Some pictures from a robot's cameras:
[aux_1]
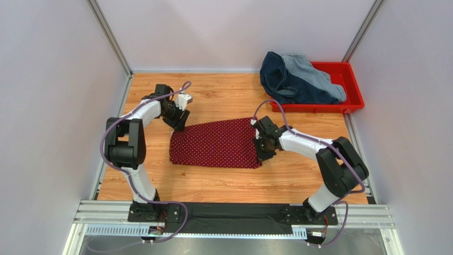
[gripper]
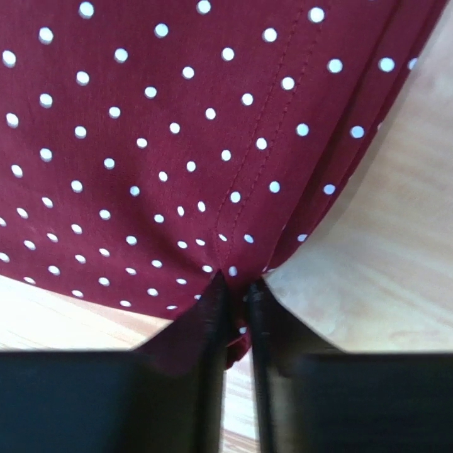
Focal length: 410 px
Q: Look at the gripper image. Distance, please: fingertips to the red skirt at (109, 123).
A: about 68 mm
